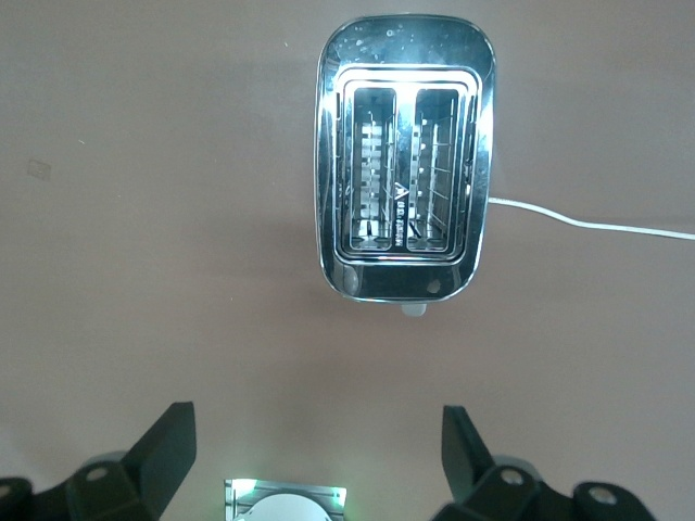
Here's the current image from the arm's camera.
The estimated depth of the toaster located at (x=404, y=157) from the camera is 36.9cm.
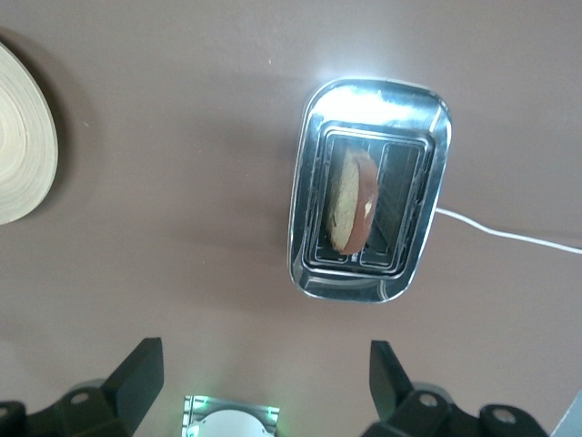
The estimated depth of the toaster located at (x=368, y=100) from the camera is 33.9cm.
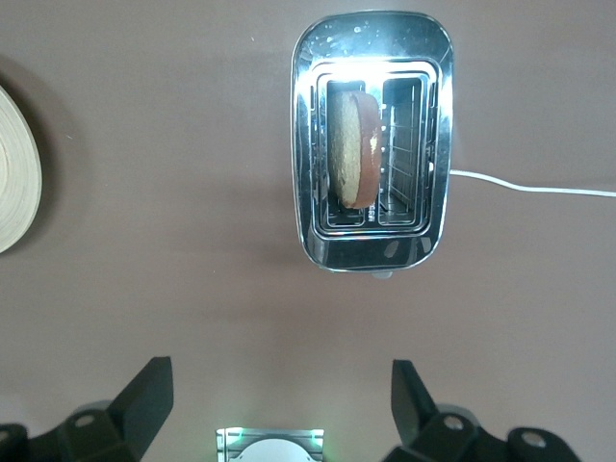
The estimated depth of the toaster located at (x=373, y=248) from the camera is 38.4cm.
